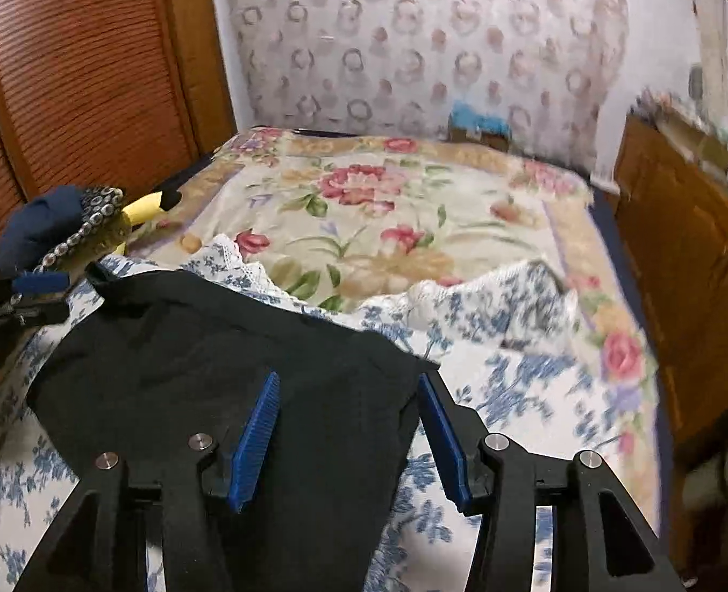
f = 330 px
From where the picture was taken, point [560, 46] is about 1.13 metres away.
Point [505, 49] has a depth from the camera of 1.25 metres.
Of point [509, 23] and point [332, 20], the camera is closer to point [509, 23].
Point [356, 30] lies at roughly 1.38 metres from the camera.
